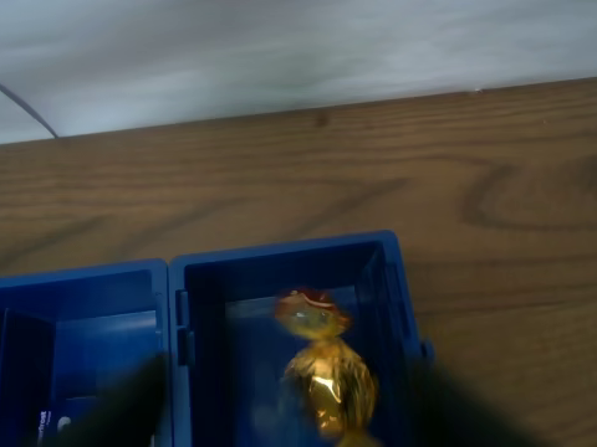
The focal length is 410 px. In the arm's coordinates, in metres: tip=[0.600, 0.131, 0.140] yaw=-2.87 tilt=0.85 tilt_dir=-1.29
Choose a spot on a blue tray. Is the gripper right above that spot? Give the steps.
Blue tray: at (16, 345)
Spot straight below the gripper: (296, 366)
Offset right in the image ≈ -0.141 m
Offset up in the image ≈ 0.005 m
Image right, in the arm's axes = (cos(yaw), sin(yaw)) = (cos(-2.87), sin(-2.87)) = (-0.963, -0.268)
Image up, in the arm's axes = (-sin(yaw), cos(yaw)) = (0.268, -0.963)
Move = offset right · image right + offset up · image up = -0.141 · (-0.963, -0.268) + 0.005 · (0.268, -0.963) = (0.137, 0.033) m
Target = tip + move = (0.600, 0.131) + (0.137, 0.033) = (0.737, 0.164) m
Distance to move = √(0.137² + 0.033²) = 0.141 m
Lined up (within 0.02 m)? 0.141 ≥ 0.02, so no
